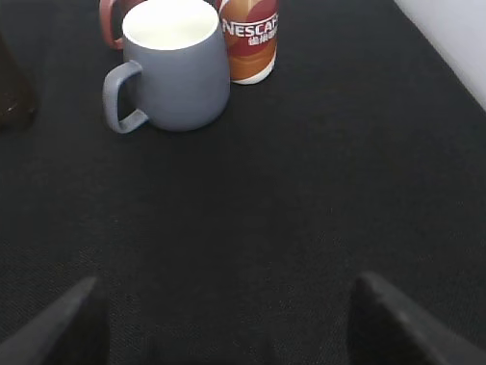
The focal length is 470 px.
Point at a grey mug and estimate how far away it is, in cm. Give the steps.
Position in the image: (173, 67)
Edge pixels: (116, 67), (228, 63)
Size in pixels = sqrt((228 - 116)^2 + (67 - 63)^2) = 112 px
Physical size: about 8.1 cm
Depth = focal length * physical size / size in pixels = 470 * 8.1 / 112 = 34.0 cm
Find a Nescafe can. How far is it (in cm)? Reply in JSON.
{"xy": [249, 39], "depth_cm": 36.4}
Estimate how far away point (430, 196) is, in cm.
31.2
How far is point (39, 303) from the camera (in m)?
0.282
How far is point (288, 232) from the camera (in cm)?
30.2
